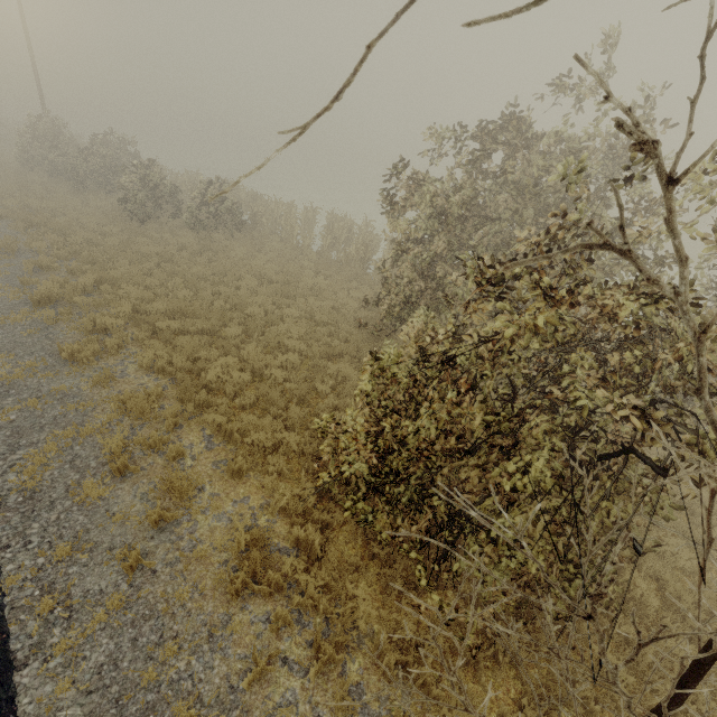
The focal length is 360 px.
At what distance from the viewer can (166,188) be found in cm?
1862

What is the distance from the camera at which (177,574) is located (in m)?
5.18

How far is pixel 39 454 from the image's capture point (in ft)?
21.4

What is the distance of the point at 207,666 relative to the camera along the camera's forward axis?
4383 millimetres

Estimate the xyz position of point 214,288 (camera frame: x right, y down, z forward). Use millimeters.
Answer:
(-5186, -2522, 12914)

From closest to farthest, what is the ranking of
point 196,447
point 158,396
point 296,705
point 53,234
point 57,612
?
1. point 296,705
2. point 57,612
3. point 196,447
4. point 158,396
5. point 53,234

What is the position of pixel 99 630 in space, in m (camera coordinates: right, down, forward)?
(-3.28, 3.43, 4.53)

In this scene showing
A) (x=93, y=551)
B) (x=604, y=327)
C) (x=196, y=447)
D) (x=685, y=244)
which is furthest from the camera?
(x=685, y=244)

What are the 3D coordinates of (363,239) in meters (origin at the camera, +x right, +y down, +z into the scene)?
(0.25, -5.92, 17.80)

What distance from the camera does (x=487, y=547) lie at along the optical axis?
4.13 m

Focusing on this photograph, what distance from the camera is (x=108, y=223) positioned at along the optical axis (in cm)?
1745

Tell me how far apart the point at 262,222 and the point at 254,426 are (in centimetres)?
1535

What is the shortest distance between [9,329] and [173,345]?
4.13 metres

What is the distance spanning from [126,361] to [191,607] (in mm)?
6467

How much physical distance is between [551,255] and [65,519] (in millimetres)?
7399

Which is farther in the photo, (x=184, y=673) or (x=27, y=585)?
(x=27, y=585)

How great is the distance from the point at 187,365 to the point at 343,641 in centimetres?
724

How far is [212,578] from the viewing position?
5195mm

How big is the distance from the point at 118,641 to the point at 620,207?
21.3 ft

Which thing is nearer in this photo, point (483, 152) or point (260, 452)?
point (260, 452)

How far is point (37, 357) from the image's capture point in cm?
871

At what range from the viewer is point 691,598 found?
18.5 feet

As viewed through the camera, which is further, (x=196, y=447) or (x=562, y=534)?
(x=196, y=447)
